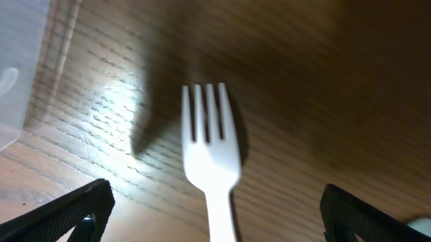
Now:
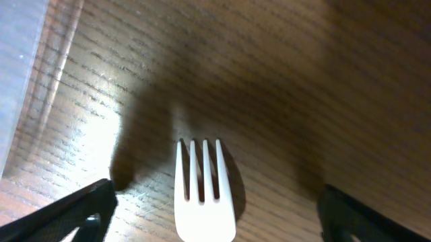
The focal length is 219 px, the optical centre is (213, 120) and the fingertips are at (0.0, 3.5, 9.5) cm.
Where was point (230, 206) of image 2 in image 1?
[234, 145]
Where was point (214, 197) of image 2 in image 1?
[219, 137]
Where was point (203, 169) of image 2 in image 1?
[208, 112]
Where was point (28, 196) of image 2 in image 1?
[45, 147]
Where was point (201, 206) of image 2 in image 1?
[207, 147]
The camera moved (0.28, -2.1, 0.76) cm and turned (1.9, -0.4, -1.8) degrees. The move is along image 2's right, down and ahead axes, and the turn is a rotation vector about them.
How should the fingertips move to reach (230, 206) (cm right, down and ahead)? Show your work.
Match in image 1: (234, 145)
Lens distortion: small
Without the rotation = (234, 145) rotated by (-1.9, 0.4, 1.8) degrees = (235, 153)
Shift in y = 153 - 206 = -53 px
Pixels from centre = 153 - 120 = 33 px
Depth = (focal length * move down - pixels from centre * move ahead) / shift = (219 * (-2.1) - 33 * 0.76) / (-53) = (-459.9 - 25.08) / (-53) = -484.98 / (-53) = 9.2 cm
Right of the camera = (x - centre x) * depth / focal length = (230 - 213) * 9.2 / 219 = 0.7 cm
Down from the camera = (y - centre y) * depth / focal length = (206 - 120) * 9.2 / 219 = 3.6 cm
Offset = (right, down, depth) - fingertips = (0.7, 3.6, 9.2) - (0.0, 3.5, 9.5) = (0.7, 0.1, -0.3) cm
Between the fingers? yes
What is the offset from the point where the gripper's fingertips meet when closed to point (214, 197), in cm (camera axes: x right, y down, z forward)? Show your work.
Match in image 1: (219, 137)
Lens distortion: small
Without the rotation = (219, 137) rotated by (-1.9, 0.4, 1.8) degrees = (220, 145)
Shift in y = 145 - 197 = -52 px
Pixels from centre = 145 - 120 = 25 px
Depth = (focal length * move down - pixels from centre * move ahead) / shift = (219 * (-2.1) - 25 * 0.76) / (-52) = (-459.9 - 19) / (-52) = -478.9 / (-52) = 9.2 cm
Right of the camera = (x - centre x) * depth / focal length = (214 - 213) * 9.2 / 219 = 0.0 cm
Down from the camera = (y - centre y) * depth / focal length = (197 - 120) * 9.2 / 219 = 3.2 cm
Offset = (right, down, depth) - fingertips = (0.0, 3.2, 9.2) - (0.0, 3.5, 9.5) = (0.0, -0.3, -0.3) cm
Between the fingers? yes
